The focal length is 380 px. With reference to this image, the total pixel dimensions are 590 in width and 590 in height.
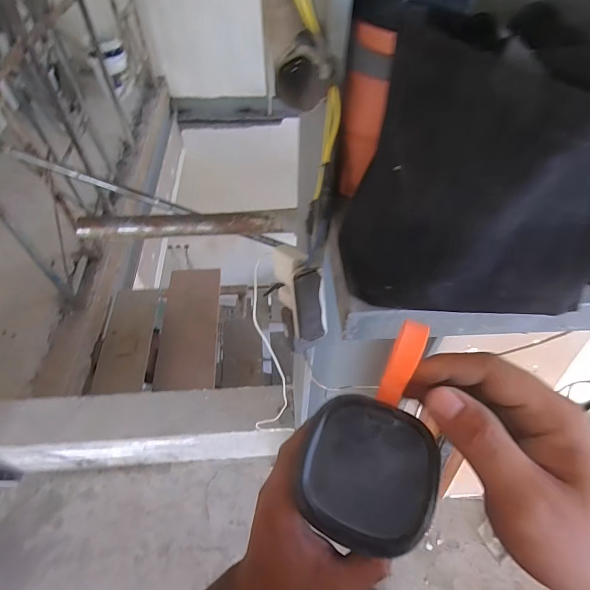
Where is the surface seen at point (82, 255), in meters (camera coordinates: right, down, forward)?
(-1.173, -0.220, 2.081)

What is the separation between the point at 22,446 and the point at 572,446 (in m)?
1.585

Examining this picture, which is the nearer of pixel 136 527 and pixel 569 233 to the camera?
pixel 569 233

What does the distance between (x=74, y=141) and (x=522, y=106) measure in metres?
2.538

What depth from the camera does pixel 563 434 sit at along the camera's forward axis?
0.190 m

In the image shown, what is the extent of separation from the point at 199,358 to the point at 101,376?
1.606 feet

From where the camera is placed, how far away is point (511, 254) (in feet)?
0.968

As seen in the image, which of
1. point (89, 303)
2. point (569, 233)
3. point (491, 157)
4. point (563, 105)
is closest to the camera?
point (563, 105)

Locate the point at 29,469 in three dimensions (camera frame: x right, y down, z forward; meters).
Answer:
(-0.948, 0.623, 1.347)

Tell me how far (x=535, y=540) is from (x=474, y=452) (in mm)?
44

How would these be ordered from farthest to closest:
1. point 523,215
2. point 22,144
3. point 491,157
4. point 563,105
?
point 22,144, point 523,215, point 491,157, point 563,105

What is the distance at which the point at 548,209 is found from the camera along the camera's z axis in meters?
0.267

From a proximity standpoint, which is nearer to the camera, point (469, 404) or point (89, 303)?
point (469, 404)

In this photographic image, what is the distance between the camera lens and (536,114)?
19.5 centimetres

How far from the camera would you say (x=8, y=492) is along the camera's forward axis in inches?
53.20

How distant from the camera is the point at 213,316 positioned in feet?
7.281

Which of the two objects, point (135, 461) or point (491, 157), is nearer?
point (491, 157)

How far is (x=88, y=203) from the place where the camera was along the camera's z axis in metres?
2.304

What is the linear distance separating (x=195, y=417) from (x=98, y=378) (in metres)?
0.813

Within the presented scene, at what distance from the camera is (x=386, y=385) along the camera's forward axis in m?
0.220

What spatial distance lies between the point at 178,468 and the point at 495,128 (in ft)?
4.944

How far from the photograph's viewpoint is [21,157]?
170.2 cm

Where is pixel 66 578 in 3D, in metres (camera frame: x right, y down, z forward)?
(-0.731, 0.907, 1.207)
